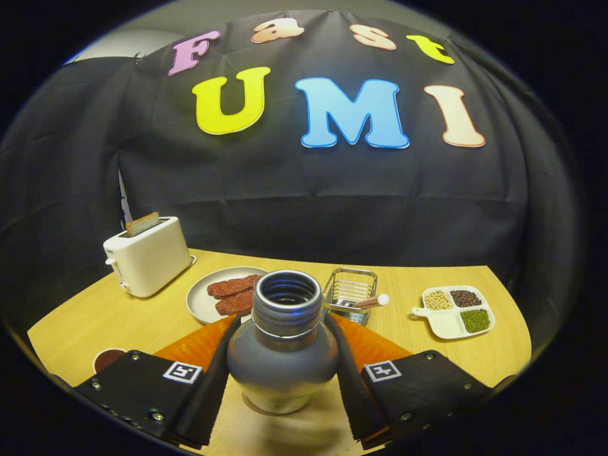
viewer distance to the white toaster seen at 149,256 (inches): 16.1
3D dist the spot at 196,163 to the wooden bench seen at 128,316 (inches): 24.7
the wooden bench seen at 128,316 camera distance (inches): 12.4
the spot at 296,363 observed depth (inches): 3.1
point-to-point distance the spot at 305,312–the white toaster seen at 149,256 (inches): 20.0
